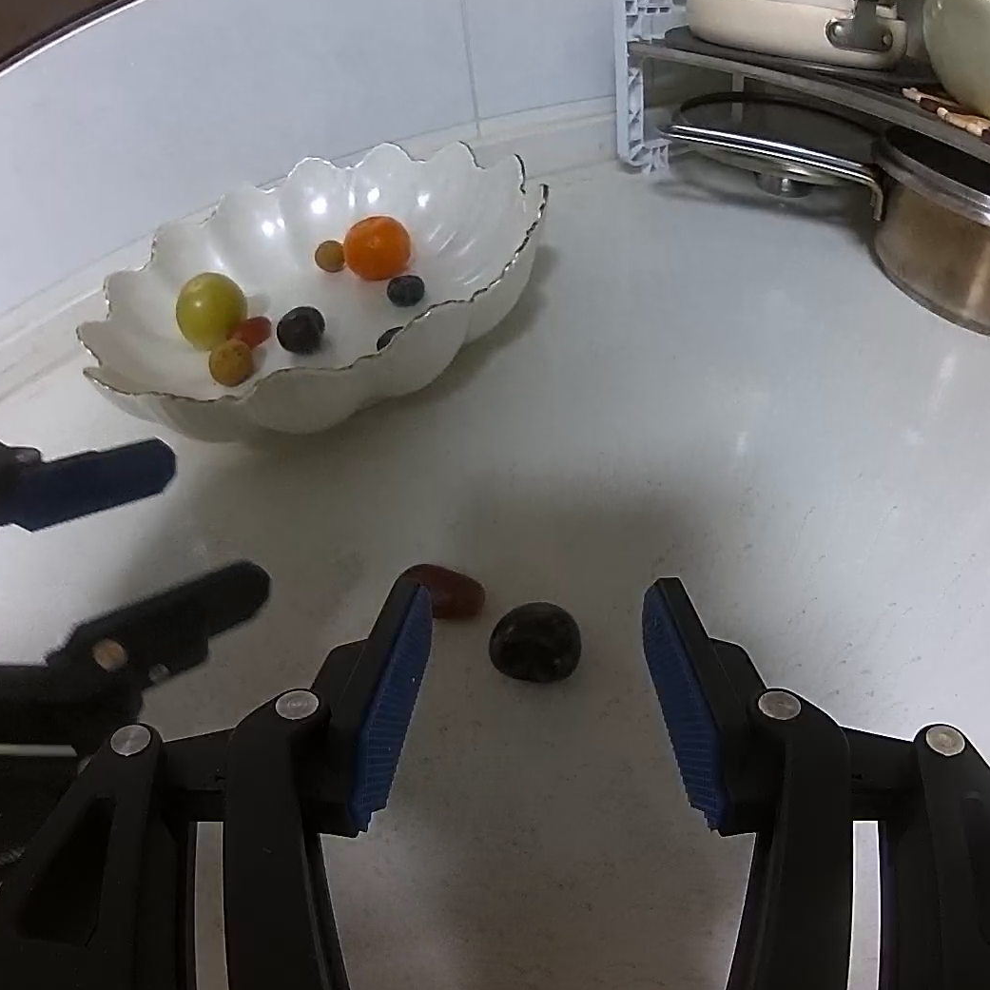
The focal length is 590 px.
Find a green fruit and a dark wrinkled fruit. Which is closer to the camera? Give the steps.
Green fruit: pixel (207, 306), depth ≈ 30.6 cm
Dark wrinkled fruit: pixel (535, 642), depth ≈ 17.3 cm
Depths: 17.3 < 30.6
Closer: dark wrinkled fruit
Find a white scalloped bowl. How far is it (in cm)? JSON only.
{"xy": [472, 221], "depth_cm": 35.5}
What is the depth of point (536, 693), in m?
0.181
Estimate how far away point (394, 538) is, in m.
0.231
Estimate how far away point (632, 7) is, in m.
0.365
